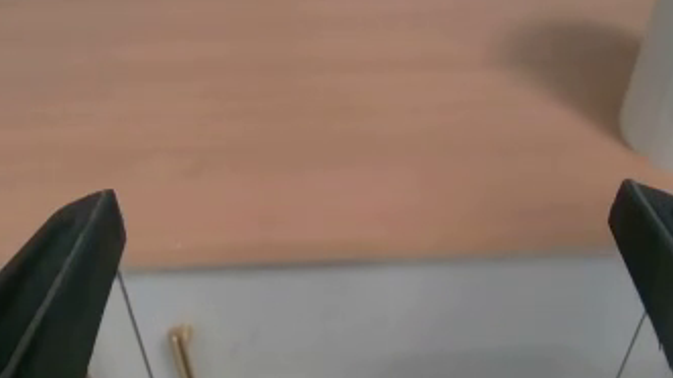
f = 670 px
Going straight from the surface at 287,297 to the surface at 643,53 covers 32.9 centimeters.
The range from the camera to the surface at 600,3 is 80.3 centimeters.
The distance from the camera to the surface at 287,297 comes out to 48.9 centimeters.
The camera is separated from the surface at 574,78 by 64.7 centimeters.
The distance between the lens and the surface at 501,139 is 55.4 centimeters.
